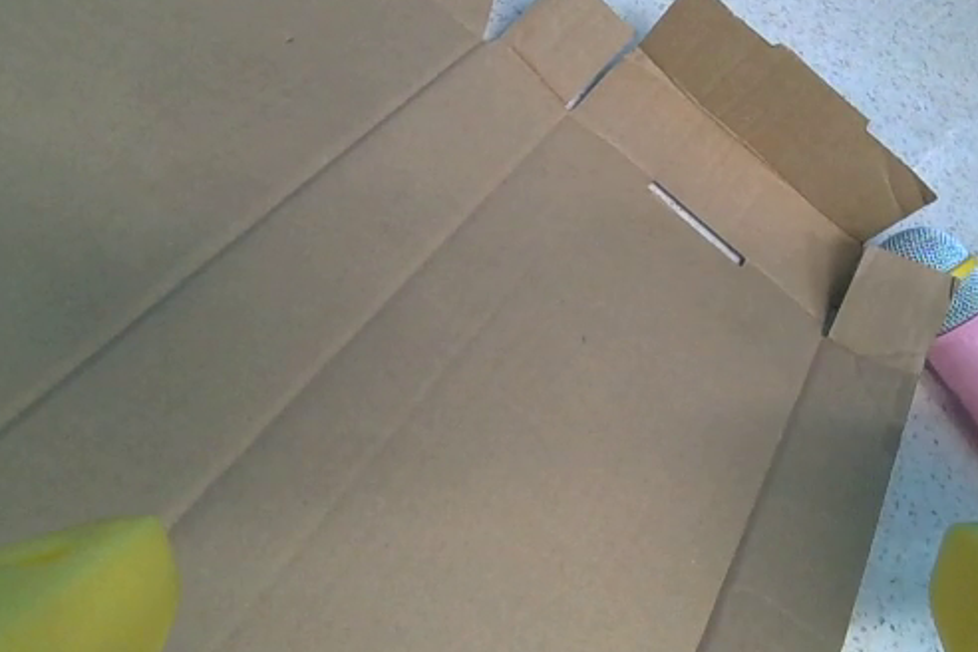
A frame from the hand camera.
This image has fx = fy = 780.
in this photo, which way does the paper box @ x=404, y=299 have to slide to end up at the narrow slit @ x=696, y=223: right or left?
a: left
b: right
b

Does the gripper undershoot the narrow slit @ x=696, y=223 with its fingertips when it advances 0.1 metres in its pointing direction?
a: No
b: Yes
b

